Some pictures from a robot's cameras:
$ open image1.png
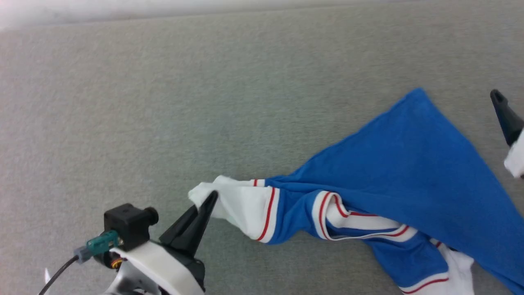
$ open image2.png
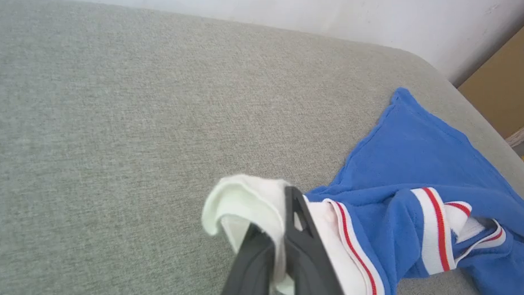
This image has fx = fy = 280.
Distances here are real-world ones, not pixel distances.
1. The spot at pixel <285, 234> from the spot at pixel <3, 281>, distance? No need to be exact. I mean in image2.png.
14 centimeters
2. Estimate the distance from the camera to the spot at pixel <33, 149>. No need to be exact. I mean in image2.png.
18 centimeters
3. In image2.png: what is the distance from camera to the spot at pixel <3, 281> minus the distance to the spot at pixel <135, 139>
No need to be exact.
-7 centimeters
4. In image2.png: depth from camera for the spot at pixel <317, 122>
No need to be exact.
28 centimeters
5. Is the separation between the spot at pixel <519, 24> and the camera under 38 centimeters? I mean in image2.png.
No
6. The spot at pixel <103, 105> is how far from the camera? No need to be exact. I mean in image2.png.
21 centimeters
